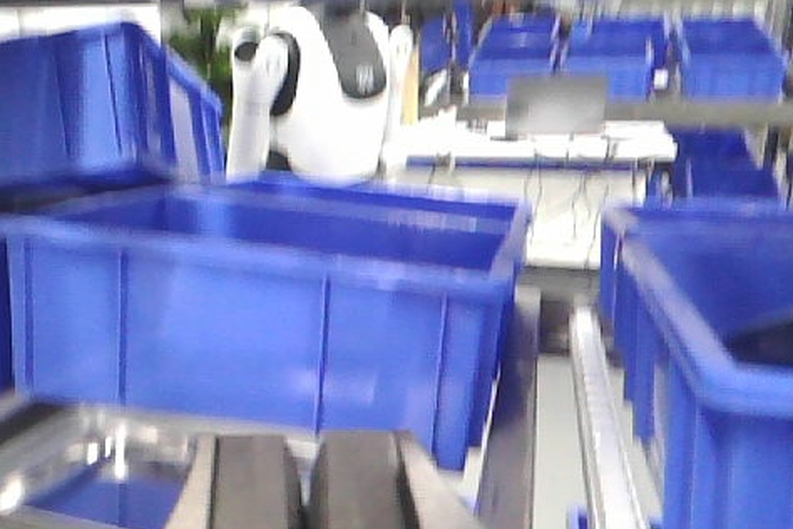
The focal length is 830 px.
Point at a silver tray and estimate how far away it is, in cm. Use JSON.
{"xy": [59, 479], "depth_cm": 65.9}
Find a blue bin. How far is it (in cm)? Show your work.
Position in the image: (260, 300)
Edges: (8, 277), (503, 335)
Apparent size = √((503 - 8)² + (335 - 277)²) = 498 px
Actual size ≈ 45.3 cm
Depth = focal length · actual size / apparent size = 830 · 45.3 / 498 = 75.5 cm
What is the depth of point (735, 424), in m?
0.402
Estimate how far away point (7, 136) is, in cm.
101.0
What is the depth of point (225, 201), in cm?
104.9
